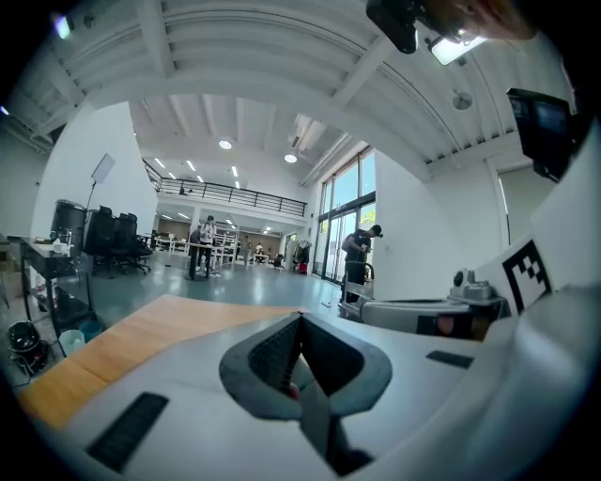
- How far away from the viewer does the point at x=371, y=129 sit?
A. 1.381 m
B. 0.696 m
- A
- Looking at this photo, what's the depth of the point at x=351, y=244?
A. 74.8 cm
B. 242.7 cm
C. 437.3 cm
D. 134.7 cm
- B
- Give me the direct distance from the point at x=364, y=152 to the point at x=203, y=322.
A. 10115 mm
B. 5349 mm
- B
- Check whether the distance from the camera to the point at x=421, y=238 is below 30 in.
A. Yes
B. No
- B
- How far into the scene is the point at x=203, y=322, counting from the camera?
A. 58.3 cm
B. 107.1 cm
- A
